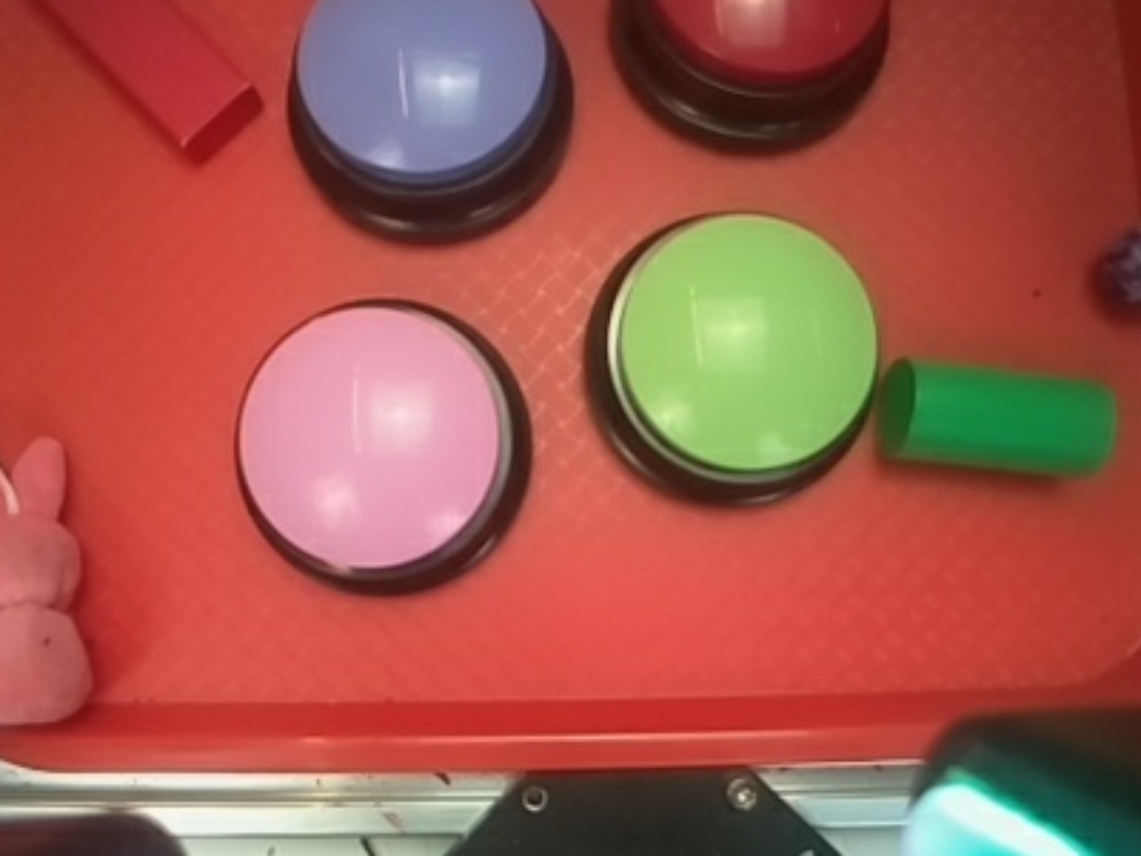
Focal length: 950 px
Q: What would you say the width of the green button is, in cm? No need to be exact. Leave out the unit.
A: 7
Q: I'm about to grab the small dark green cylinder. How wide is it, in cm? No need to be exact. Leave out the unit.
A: 3
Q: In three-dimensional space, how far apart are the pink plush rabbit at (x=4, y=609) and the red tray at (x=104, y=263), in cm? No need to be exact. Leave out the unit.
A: 11
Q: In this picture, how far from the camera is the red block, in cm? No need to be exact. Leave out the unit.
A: 29
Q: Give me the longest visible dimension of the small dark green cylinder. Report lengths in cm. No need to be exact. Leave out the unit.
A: 7
